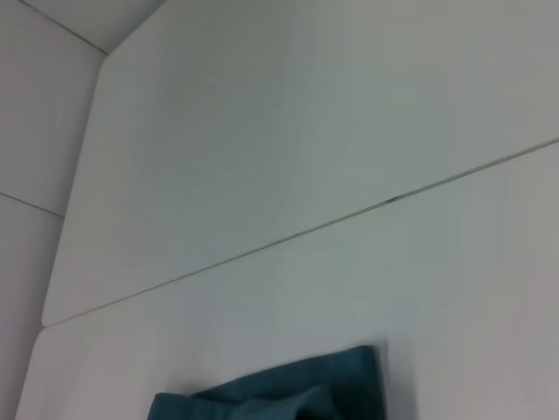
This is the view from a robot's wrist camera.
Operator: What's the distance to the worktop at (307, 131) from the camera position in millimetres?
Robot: 564
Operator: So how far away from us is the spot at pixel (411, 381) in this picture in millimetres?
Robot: 375
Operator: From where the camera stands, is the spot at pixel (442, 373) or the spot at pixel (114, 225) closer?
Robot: spot at pixel (442, 373)
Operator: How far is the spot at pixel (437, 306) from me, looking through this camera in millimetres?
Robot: 381
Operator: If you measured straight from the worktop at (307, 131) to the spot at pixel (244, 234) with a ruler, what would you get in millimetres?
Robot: 130
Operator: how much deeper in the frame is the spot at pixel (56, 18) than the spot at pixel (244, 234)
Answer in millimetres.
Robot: 502
